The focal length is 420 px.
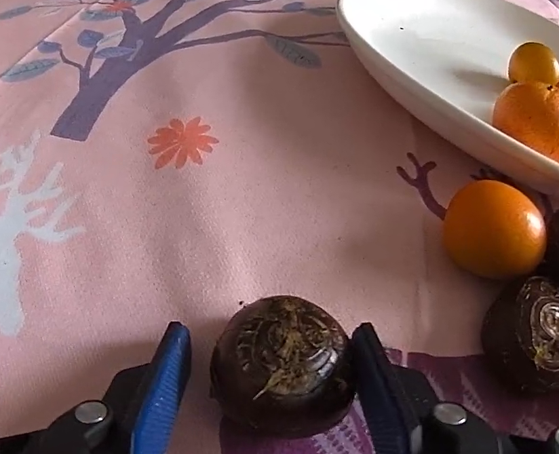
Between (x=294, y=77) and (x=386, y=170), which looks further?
(x=294, y=77)

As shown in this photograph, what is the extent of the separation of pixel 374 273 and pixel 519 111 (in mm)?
100

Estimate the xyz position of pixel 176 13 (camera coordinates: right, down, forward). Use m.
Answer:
(-0.077, -0.162, 0.279)

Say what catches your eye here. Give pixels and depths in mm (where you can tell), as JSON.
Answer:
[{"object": "white plate", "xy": [410, 9], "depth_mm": 281}, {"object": "dark brown water chestnut", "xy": [281, 372]}]

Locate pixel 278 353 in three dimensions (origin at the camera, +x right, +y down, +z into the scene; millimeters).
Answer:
(0, 31, 100)

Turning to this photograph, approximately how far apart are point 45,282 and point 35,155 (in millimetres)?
75

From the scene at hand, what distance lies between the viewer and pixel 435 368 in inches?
4.90

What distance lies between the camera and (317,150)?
18.5 centimetres

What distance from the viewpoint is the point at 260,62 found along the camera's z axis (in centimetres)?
23.2

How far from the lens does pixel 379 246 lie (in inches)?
6.05

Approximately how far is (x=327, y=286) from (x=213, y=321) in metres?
0.040

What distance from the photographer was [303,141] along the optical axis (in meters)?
0.188

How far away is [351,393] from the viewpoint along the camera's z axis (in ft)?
0.338

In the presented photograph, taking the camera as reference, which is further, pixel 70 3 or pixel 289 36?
pixel 70 3

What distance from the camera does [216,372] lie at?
105mm

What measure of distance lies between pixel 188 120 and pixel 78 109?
0.064m

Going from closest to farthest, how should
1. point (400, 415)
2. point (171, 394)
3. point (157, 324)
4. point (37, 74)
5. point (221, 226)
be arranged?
point (400, 415) → point (171, 394) → point (157, 324) → point (221, 226) → point (37, 74)

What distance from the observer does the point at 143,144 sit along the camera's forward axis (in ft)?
0.598
